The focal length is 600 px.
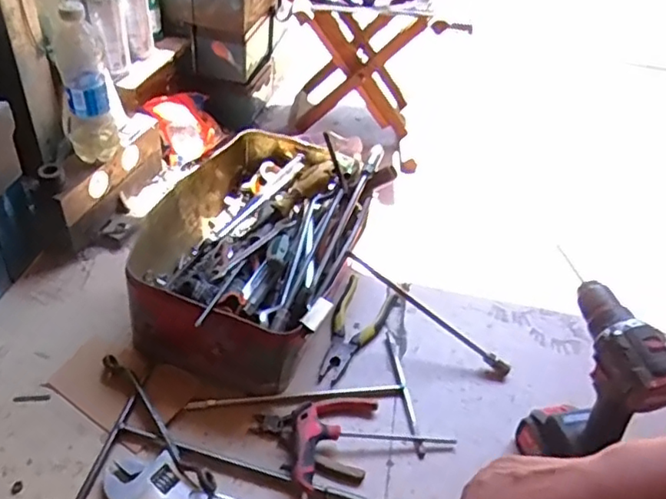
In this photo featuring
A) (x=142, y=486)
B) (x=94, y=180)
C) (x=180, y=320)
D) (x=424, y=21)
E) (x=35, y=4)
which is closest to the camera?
(x=142, y=486)

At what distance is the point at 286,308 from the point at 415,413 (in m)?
0.217

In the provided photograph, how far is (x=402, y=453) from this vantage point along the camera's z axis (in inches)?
28.66

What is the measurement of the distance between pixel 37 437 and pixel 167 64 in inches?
26.22

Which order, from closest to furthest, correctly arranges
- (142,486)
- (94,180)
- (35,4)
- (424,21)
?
(142,486), (35,4), (94,180), (424,21)

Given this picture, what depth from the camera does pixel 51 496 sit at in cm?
64.9

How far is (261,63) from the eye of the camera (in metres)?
1.270

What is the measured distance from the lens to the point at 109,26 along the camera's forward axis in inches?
36.52

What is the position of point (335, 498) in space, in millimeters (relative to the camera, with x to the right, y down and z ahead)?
(2, 280, 675)

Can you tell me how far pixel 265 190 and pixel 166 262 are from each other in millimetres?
209

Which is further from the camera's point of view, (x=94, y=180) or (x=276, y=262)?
(x=94, y=180)

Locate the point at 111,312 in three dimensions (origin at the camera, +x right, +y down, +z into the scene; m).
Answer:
(-0.313, 0.089, 0.832)

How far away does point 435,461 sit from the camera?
28.75 inches

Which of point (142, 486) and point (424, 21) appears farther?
point (424, 21)

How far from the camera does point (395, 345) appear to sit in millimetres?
848

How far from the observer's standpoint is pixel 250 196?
1.009 metres

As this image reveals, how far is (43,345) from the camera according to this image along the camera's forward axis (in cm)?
79.5

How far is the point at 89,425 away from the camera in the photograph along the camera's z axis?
2.339ft

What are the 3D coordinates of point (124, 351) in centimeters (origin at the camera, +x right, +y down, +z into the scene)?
(-27.6, 13.5, 78.5)

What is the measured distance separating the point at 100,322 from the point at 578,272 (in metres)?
2.109

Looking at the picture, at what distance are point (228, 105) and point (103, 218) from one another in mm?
406

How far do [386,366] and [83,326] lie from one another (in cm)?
42.3

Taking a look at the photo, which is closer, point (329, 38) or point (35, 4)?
point (35, 4)
